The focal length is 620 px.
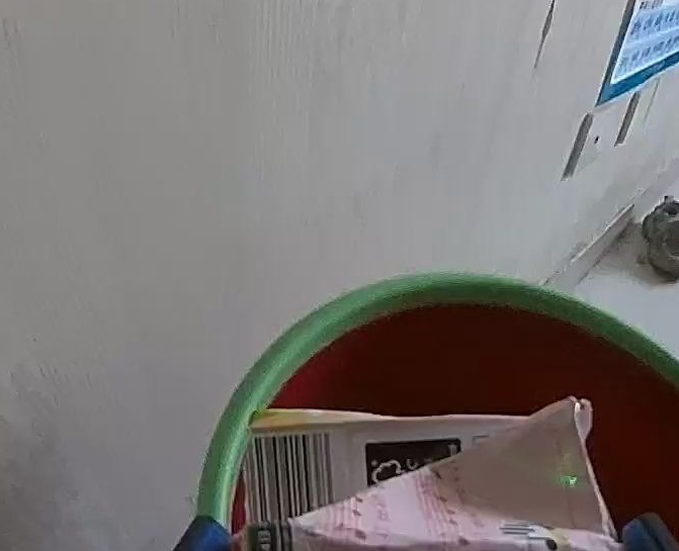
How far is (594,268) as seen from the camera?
105.0 cm

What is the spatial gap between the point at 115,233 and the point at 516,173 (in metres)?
0.422

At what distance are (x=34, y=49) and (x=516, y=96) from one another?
396mm

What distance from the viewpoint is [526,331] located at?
286 mm

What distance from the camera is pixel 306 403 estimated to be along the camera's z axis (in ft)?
0.855

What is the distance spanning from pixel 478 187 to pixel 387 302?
29.0 centimetres

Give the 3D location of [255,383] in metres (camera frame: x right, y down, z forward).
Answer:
(-0.032, 0.040, 0.234)

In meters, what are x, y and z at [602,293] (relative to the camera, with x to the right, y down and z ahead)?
(0.449, 0.024, 1.002)

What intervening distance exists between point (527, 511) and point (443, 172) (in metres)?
0.385

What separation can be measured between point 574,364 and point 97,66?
0.814ft

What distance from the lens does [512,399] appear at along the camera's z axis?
0.976ft

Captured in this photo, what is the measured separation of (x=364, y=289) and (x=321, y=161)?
10.6cm

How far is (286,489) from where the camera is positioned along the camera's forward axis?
12.7 cm

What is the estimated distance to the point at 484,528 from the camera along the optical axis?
0.096 meters

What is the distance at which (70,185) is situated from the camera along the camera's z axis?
23.1 centimetres

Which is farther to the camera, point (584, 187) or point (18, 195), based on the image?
point (584, 187)

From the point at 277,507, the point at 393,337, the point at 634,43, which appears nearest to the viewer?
the point at 277,507

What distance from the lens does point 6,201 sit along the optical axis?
21.0 cm

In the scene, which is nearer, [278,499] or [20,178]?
[278,499]

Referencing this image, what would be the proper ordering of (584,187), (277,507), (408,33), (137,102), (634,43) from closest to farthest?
(277,507), (137,102), (408,33), (634,43), (584,187)

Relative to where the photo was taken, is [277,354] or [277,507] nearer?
[277,507]

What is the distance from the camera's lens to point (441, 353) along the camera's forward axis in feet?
0.957

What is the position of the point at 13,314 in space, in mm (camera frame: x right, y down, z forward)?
(-138, 12, 236)
